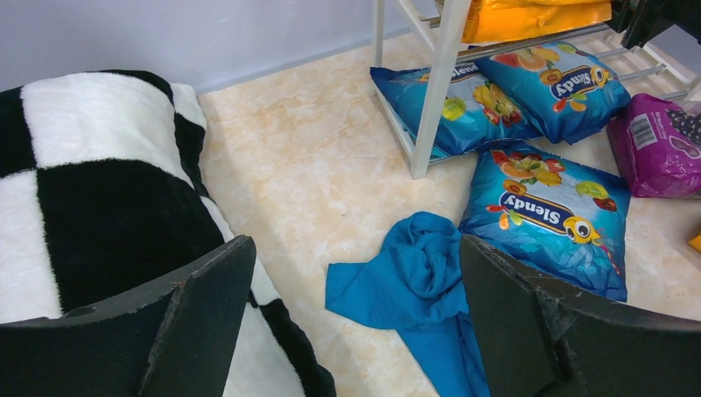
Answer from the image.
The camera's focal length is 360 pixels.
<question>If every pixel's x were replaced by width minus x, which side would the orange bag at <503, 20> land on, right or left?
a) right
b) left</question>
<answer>b) left</answer>
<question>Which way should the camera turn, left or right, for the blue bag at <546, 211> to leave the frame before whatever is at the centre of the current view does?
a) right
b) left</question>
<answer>b) left</answer>
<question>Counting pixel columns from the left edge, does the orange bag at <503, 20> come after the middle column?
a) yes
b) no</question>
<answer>a) yes</answer>
